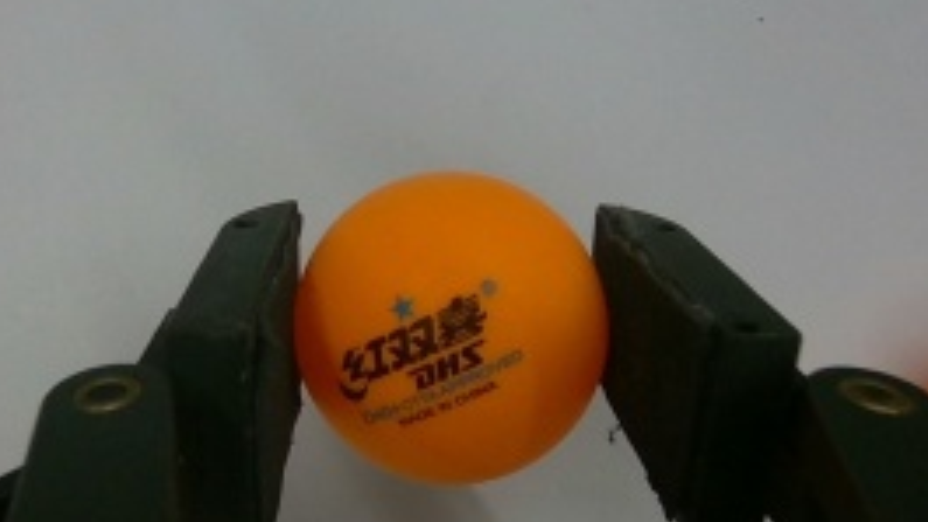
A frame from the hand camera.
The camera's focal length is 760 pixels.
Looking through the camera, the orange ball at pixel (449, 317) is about 7 centimetres away.
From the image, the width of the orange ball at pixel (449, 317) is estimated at 3 centimetres.
